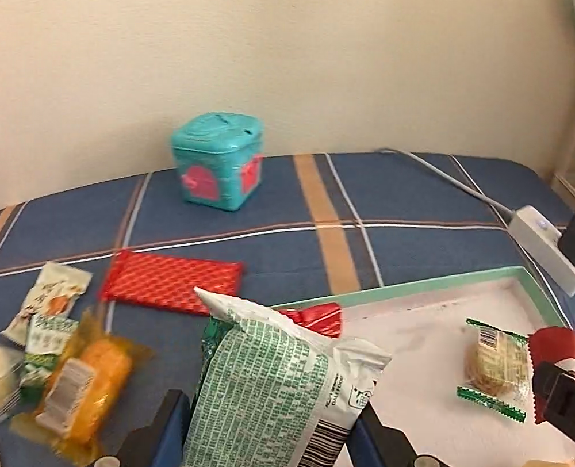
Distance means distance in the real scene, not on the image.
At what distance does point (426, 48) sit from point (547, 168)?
0.351m

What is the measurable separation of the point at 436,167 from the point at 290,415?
1.486 feet

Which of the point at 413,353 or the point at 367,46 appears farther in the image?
the point at 367,46

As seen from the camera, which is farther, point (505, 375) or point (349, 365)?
point (505, 375)

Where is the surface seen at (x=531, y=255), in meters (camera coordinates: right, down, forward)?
(0.286, 0.009, 0.344)

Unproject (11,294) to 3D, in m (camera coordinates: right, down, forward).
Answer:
(-0.290, 0.048, 0.287)

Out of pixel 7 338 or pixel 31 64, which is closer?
pixel 7 338

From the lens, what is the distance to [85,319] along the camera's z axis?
0.215 m

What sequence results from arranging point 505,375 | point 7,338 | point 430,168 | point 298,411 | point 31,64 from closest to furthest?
point 298,411
point 505,375
point 7,338
point 31,64
point 430,168

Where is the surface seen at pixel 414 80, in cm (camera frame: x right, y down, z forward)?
(17.0, -21.3, 42.6)

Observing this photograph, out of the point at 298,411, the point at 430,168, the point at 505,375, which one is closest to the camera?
the point at 298,411

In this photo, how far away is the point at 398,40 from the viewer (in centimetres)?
38.8

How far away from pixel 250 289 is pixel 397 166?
0.281 meters

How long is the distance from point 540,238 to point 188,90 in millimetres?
440

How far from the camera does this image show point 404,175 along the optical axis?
1.446ft

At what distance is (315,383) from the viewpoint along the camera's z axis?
0.093 m

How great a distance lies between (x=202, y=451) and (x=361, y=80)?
17.37 inches

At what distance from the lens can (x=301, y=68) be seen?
40.2cm

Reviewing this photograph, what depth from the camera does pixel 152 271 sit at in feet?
0.959

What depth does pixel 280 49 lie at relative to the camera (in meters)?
0.382

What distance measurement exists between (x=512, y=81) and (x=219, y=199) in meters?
0.471

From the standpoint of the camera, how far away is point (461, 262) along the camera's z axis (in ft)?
1.059

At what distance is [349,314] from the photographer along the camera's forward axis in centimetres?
26.5
